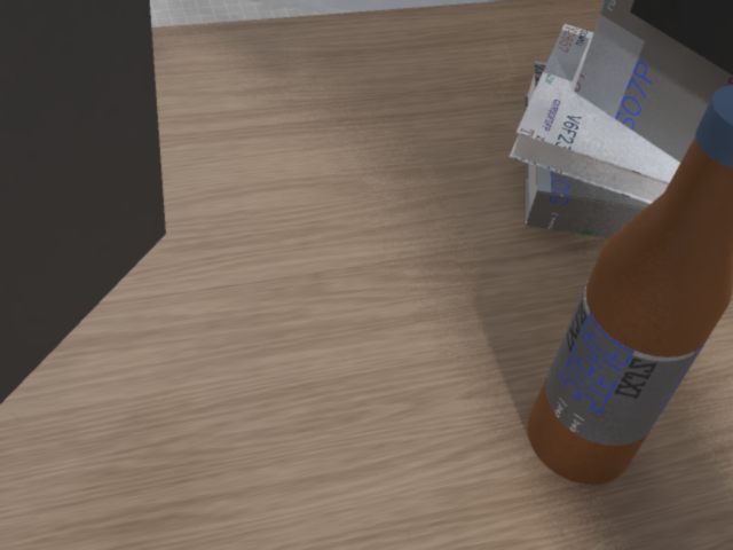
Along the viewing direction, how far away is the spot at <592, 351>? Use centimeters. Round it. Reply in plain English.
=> The range from the camera to the spot at <592, 351> is 44 centimeters.
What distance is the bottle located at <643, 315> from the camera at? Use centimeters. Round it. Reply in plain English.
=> The camera is separated from the bottle located at <643, 315> by 41 centimeters.
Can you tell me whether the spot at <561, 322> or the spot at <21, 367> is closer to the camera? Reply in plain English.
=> For the spot at <561, 322> versus the spot at <21, 367>, closer to the camera is the spot at <21, 367>.
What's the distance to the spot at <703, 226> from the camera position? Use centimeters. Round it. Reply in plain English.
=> As far as I can tell, the spot at <703, 226> is 38 centimeters from the camera.
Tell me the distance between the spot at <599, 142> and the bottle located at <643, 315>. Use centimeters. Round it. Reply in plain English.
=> The distance from the spot at <599, 142> to the bottle located at <643, 315> is 24 centimeters.
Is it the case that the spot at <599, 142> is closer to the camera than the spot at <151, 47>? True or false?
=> False
